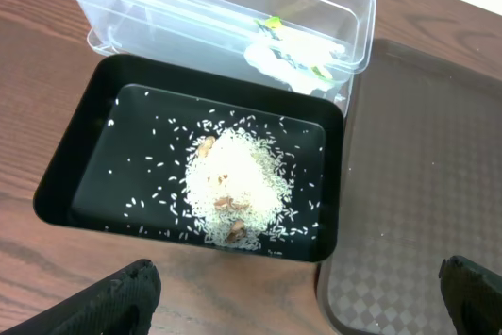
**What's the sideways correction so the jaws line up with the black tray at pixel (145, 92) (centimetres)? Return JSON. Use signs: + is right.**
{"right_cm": -17.8}

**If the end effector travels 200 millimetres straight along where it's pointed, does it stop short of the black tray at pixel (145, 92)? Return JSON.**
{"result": true}

